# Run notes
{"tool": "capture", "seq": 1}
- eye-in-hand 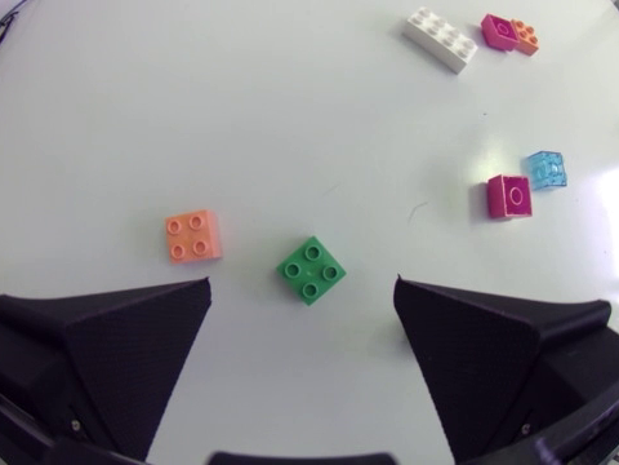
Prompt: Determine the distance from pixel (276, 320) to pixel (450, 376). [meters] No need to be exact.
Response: 0.14 metres

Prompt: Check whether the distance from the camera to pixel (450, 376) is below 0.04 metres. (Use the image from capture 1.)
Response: No

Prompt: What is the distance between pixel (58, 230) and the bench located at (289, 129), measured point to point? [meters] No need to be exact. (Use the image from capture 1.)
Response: 0.23 metres

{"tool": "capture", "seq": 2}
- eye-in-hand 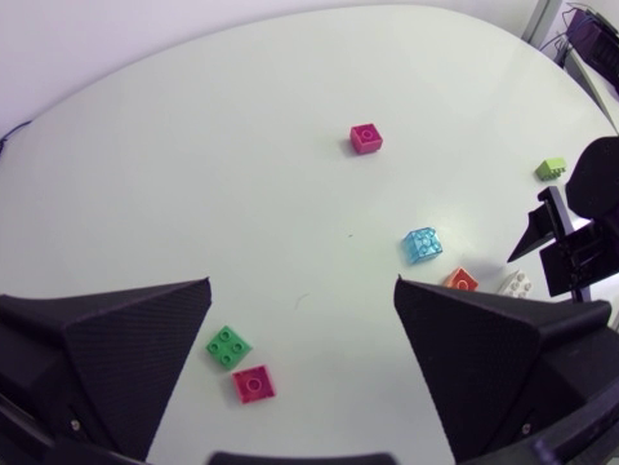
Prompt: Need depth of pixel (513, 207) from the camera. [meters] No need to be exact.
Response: 0.34 metres

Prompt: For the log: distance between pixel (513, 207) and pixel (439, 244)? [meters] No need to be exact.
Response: 0.16 metres

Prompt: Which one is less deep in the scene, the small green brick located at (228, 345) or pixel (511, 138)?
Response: The small green brick located at (228, 345)

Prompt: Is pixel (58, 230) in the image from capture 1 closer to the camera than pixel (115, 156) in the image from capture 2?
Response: Yes

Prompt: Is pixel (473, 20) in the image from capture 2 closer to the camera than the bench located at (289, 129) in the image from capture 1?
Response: No

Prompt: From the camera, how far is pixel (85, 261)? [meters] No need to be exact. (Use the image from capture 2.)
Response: 0.29 metres

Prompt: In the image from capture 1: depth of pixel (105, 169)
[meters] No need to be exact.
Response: 0.20 metres

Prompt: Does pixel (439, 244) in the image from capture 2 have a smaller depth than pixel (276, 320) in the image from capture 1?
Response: No

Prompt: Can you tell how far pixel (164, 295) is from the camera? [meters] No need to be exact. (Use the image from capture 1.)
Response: 0.08 metres

